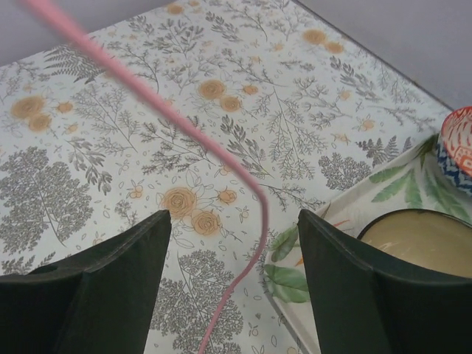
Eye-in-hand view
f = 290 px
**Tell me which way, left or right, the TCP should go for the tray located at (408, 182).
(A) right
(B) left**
A

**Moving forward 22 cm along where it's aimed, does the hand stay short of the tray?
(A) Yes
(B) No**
B

